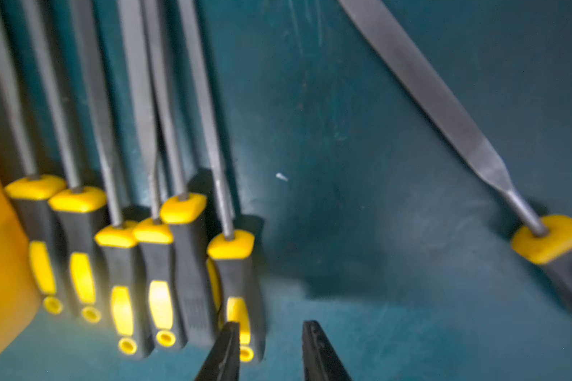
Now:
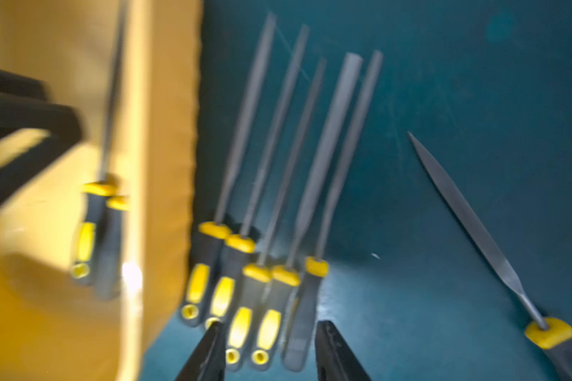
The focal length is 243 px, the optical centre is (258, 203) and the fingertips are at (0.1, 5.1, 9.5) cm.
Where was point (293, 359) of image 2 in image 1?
[201, 333]
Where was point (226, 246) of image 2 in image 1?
[54, 210]
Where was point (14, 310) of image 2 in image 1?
out of view
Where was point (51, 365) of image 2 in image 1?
out of view
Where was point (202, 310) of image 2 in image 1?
[68, 300]
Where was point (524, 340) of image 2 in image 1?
[511, 254]
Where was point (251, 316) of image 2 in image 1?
[130, 294]
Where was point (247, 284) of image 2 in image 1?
[109, 256]
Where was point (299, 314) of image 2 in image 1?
[182, 279]
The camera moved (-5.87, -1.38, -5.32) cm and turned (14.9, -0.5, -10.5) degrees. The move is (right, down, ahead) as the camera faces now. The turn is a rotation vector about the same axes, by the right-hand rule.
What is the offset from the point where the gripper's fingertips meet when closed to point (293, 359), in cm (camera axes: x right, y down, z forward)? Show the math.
Match in image 1: (201, 333)
Lens distortion: small
Corrected for the turn = (201, 333) rotated by (-14.9, 0.5, 10.5) degrees = (159, 413)
Parallax in x = 159 − 293 = -134 px
Pixels from centre = 159 − 258 = -99 px
Depth = (focal length × move right − pixels from centre × move ahead) / parallax = (243 × (-5.87) − (-99) × (-5.32)) / (-134) = (-1426.41 − 526.68) / (-134) = -1953.09 / (-134) = 14.6 cm
Right of the camera ≈ 2.1 cm
Down from the camera ≈ 8.8 cm
Offset = (right, down, depth) − fingertips = (2.1, 8.8, 14.6) − (0.1, 5.1, 9.5) = (2.0, 3.7, 5.1) cm
Between the fingers? no
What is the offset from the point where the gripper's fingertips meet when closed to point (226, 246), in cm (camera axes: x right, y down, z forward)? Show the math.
Match in image 1: (54, 210)
Lens distortion: small
Corrected for the turn = (54, 210) rotated by (-14.9, 0.5, 10.5) degrees = (50, 236)
Parallax in x = 50 − 226 = -176 px
Pixels from centre = 50 − 258 = -208 px
Depth = (focal length × move right − pixels from centre × move ahead) / parallax = (243 × (-5.87) − (-208) × (-5.32)) / (-176) = (-1426.41 − 1106.56) / (-176) = -2532.97 / (-176) = 14.4 cm
Right of the camera ≈ -1.9 cm
Down from the camera ≈ 2.3 cm
Offset = (right, down, depth) − fingertips = (-1.9, 2.3, 14.4) − (0.1, 5.1, 9.5) = (-2.0, -2.8, 4.9) cm
Between the fingers? no
